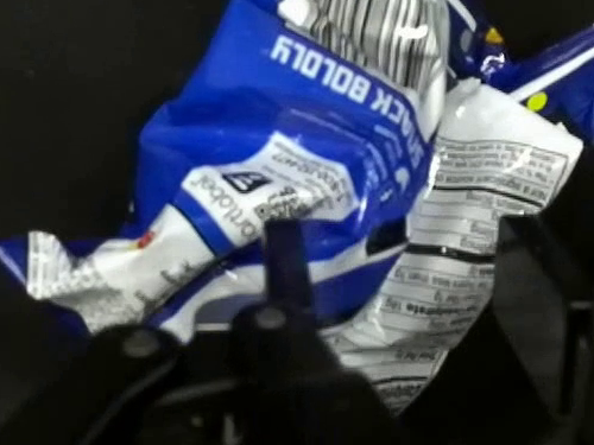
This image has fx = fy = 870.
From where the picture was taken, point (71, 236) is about 224mm away.
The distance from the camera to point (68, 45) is 202mm.
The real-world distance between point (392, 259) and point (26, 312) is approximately 103mm.
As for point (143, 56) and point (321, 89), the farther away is point (143, 56).
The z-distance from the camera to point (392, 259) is 187mm.
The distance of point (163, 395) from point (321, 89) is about 82mm.
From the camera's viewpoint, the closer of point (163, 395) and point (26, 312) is point (163, 395).
